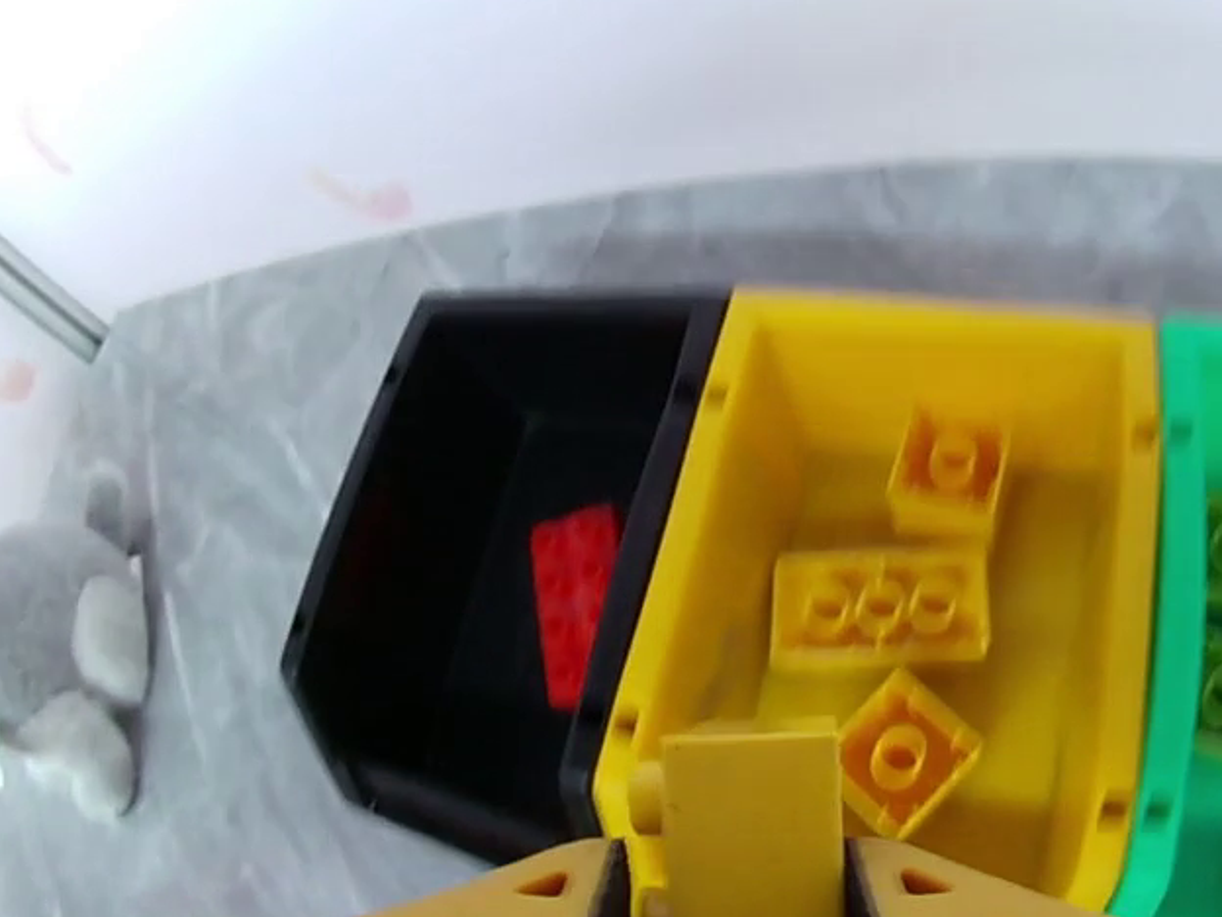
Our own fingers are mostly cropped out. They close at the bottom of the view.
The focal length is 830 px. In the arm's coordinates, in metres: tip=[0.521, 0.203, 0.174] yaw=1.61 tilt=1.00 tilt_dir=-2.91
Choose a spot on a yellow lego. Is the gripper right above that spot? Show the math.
Yellow lego: at (751, 821)
Spot straight below the gripper: (744, 874)
Error right in the picture ≈ 0.004 m
Error up in the picture ≈ 0.006 m
Picture right, in the arm's axes = (cos(yaw), sin(yaw)) = (cos(1.61), sin(1.61)) = (-0.039, 0.999)
Picture up, in the arm's axes = (-sin(yaw), cos(yaw)) = (-0.999, -0.039)
Move = error right * picture right + error up * picture up = 0.004 * (-0.039, 0.999) + 0.006 * (-0.999, -0.039) = (-0.006, 0.004) m
Goal = tip + move = (0.521, 0.203) + (-0.006, 0.004) = (0.515, 0.207) m
Length of the move = sqrt((-0.006)^2 + 0.004^2) = 0.007 m
Lined up (within 0.02 m)? 0.007 < 0.02, so yes
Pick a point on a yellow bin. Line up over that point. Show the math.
Yellow bin: at (940, 341)
Spot straight below the gripper: (744, 874)
Error right in the picture ≈ 0.033 m
Error up in the picture ≈ 0.132 m
Picture right, in the arm's axes = (cos(yaw), sin(yaw)) = (cos(1.61), sin(1.61)) = (-0.039, 0.999)
Picture up, in the arm's axes = (-sin(yaw), cos(yaw)) = (-0.999, -0.039)
Move = error right * picture right + error up * picture up = 0.033 * (-0.039, 0.999) + 0.132 * (-0.999, -0.039) = (-0.133, 0.028) m
Goal = tip + move = (0.521, 0.203) + (-0.133, 0.028) = (0.388, 0.231) m
Length of the move = sqrt((-0.133)^2 + 0.028^2) = 0.136 m
Lined up before moving (within 0.02 m)? 0.136 >= 0.02, so no
